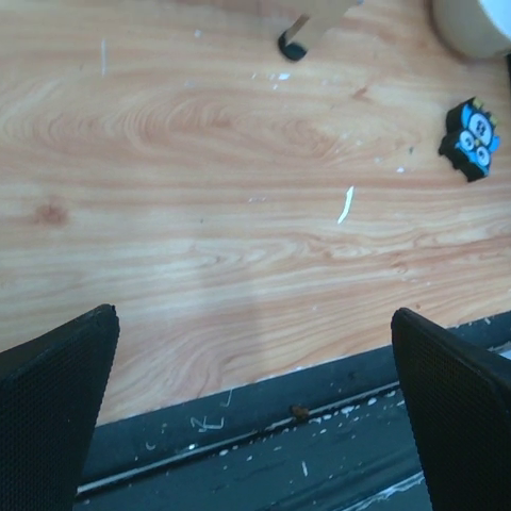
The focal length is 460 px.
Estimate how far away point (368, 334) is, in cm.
34.1
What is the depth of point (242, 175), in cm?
31.0
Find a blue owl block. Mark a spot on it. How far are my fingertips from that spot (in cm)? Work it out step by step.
Where the fingertips would meet: pixel (251, 317), depth ≈ 14.9 cm
Blue owl block: pixel (470, 144), depth ≈ 40.8 cm
Forward = object depth − fingertip depth = 40.8 − 14.9 = 25.9 cm
Right of the fingertips ≈ 19.3 cm
Down from the fingertips ≈ -12.2 cm
Total distance = √(forward² + right² + down²) = √(25.9² + 19.3² + (-12.2)²) = 34.5 cm
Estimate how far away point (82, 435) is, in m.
0.121
